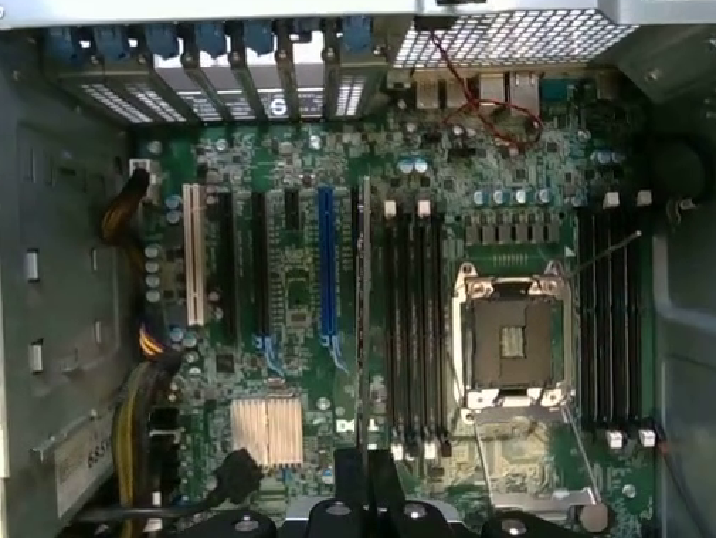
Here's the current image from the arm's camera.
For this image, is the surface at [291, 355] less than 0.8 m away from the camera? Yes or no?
yes
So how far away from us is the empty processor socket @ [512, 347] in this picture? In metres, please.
It's 0.365 m away.
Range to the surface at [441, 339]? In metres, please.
Roughly 0.356 m from the viewpoint.
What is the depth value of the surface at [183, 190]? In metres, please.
About 0.329 m from the camera.
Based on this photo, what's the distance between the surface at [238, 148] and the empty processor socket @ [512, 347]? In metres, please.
About 0.215 m apart.
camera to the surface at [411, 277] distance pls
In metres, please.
I'd estimate 0.357 m.
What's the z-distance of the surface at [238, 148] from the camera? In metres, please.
The surface at [238, 148] sits about 0.346 m away.
